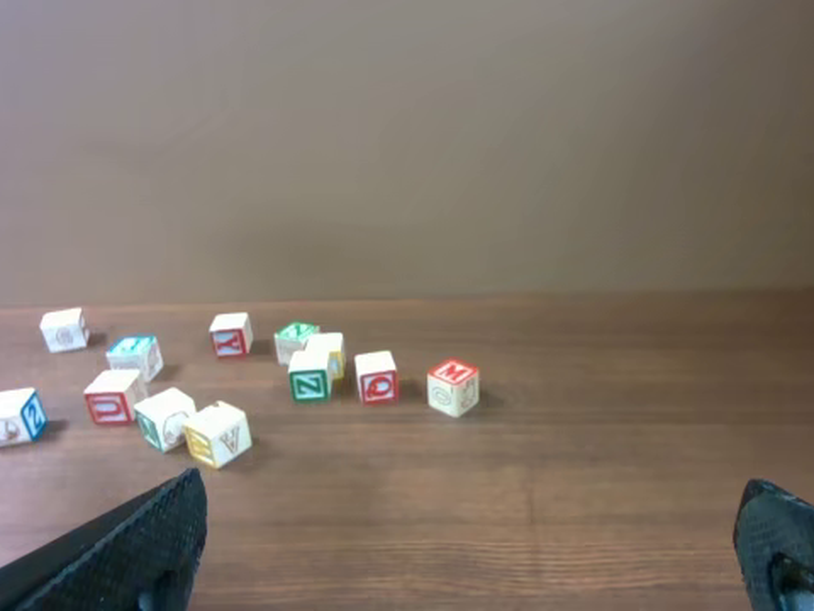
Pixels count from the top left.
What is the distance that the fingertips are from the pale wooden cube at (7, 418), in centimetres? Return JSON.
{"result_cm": 44.1}

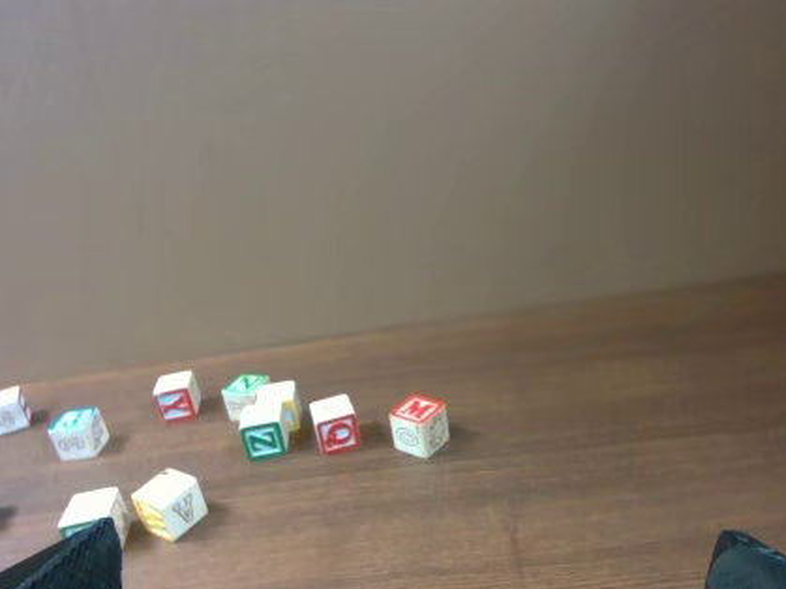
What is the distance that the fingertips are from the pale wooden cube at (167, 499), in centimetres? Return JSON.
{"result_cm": 32.7}

